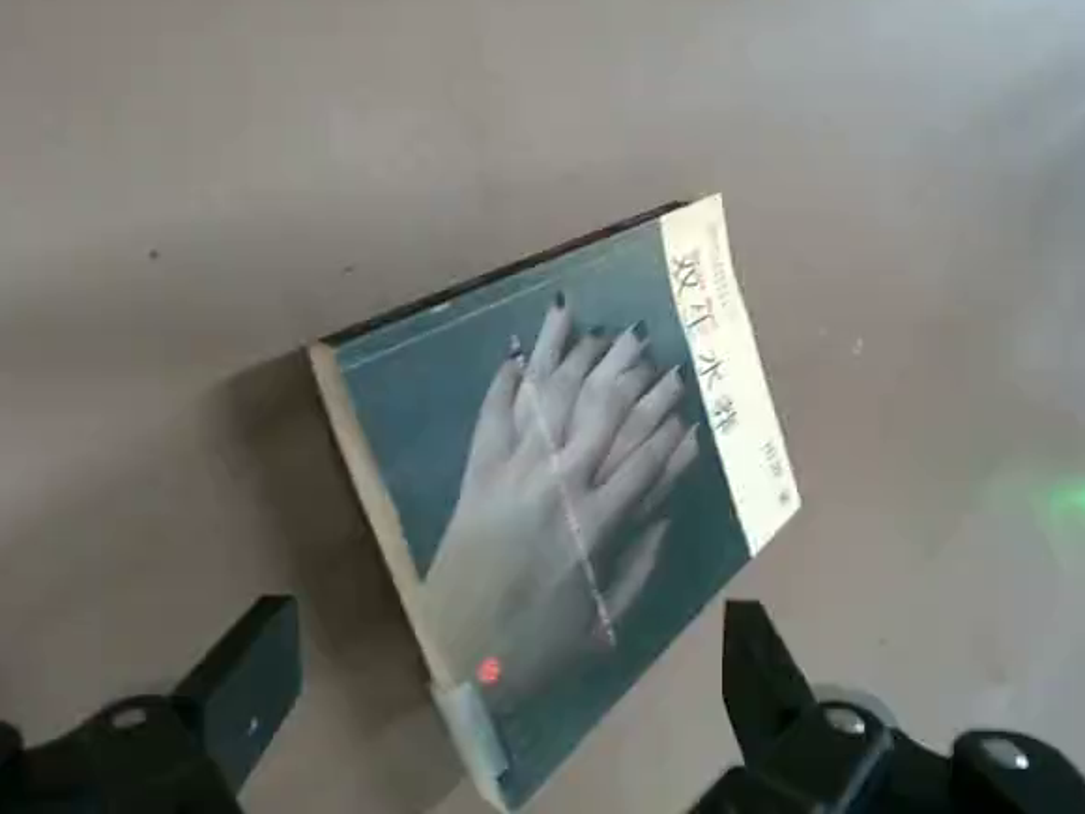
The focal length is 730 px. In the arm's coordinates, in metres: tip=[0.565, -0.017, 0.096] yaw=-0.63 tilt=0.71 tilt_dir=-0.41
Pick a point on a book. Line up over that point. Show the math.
Book: at (560, 435)
Where the gripper would land: (332, 537)
Offset right in the picture ≈ 0.073 m
Offset up in the picture ≈ 0.031 m
Picture right, in the arm's axes = (cos(yaw), sin(yaw)) = (cos(-0.63), sin(-0.63)) = (0.808, -0.589)
Picture up, in the arm's axes = (-sin(yaw), cos(yaw)) = (0.589, 0.808)
Move = offset right × picture right + offset up × picture up = 0.073 × (0.808, -0.589) + 0.031 × (0.589, 0.808) = (0.077, -0.018) m
Goal = tip + move = (0.565, -0.017) + (0.077, -0.018) = (0.642, -0.035) m
Distance to move = √(0.077² + (-0.018)²) = 0.079 m
Lined up before moving (within 0.02 m)? 0.079 ≥ 0.02, so no
